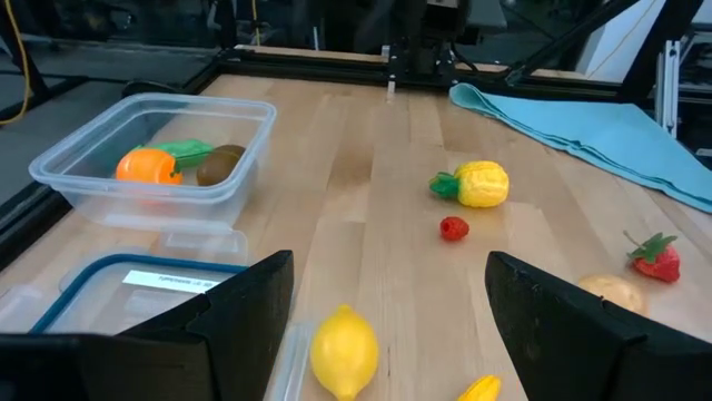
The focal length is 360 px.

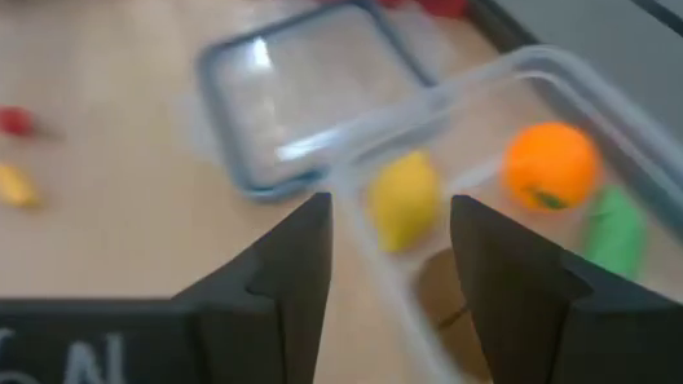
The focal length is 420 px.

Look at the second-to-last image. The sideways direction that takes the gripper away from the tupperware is right.
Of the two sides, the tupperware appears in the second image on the right.
